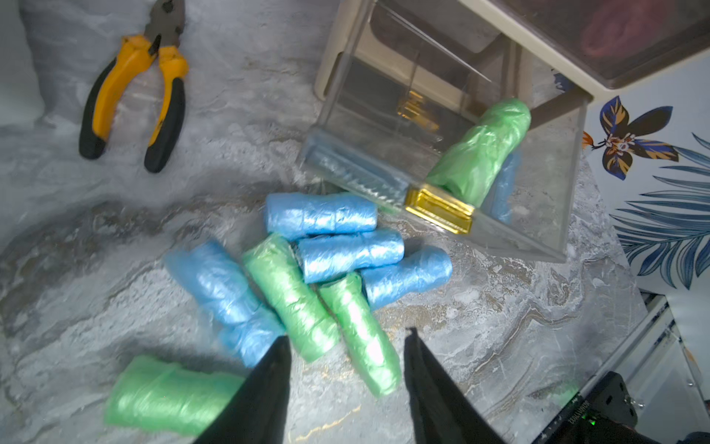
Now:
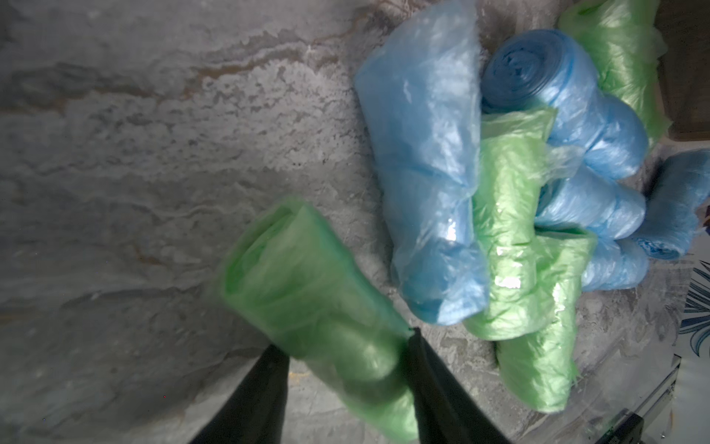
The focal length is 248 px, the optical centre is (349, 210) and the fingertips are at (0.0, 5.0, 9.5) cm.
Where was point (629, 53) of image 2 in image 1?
[332, 155]
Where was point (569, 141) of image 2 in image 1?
[314, 231]
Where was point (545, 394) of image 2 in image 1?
[378, 384]
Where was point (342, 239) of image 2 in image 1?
[188, 345]
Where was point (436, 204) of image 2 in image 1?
[218, 310]
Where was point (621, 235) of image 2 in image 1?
[397, 258]
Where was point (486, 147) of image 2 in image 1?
[250, 266]
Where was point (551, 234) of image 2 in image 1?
[327, 284]
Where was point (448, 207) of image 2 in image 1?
[224, 309]
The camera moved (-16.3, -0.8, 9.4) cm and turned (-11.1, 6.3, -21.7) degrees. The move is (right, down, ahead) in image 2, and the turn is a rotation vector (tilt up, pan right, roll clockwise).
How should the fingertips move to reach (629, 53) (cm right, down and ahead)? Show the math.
In image 1: (332, 155)
Lens distortion: small
With the camera's turn undone = (332, 155) rotated by (11.1, -6.3, 21.7) degrees = (336, 94)
Parallax in x = 336 - 629 = -293 px
Pixels from centre = 336 - 349 = -13 px
Depth = (focal length * move right - pixels from centre * move ahead) / parallax = (248 * (-16.3) - (-13) * 9.4) / (-293) = (-4042.4 - (-122.2)) / (-293) = -3920.2 / (-293) = 13.4 cm
Right of the camera ~ 15.2 cm
Down from the camera ~ -7.9 cm
From the fingertips = (right, down, depth) - fingertips = (15.2, -7.9, 13.4) - (0.0, 5.0, 9.5) = (15.2, -12.9, 3.9) cm
Between the fingers? no
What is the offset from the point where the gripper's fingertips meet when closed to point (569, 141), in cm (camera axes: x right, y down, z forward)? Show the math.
In image 1: (314, 231)
Lens distortion: small
With the camera's turn undone = (314, 231) rotated by (11.1, -6.3, 21.7) degrees = (290, 164)
Parallax in x = 290 - 569 = -279 px
Pixels from centre = 290 - 349 = -59 px
Depth = (focal length * move right - pixels from centre * move ahead) / parallax = (248 * (-16.3) - (-59) * 9.4) / (-279) = (-4042.4 - (-554.6)) / (-279) = -3487.8 / (-279) = 12.5 cm
Right of the camera ~ 11.1 cm
Down from the camera ~ -3.2 cm
From the fingertips = (right, down, depth) - fingertips = (11.1, -3.2, 12.5) - (0.0, 5.0, 9.5) = (11.1, -8.2, 3.0) cm
Between the fingers? no
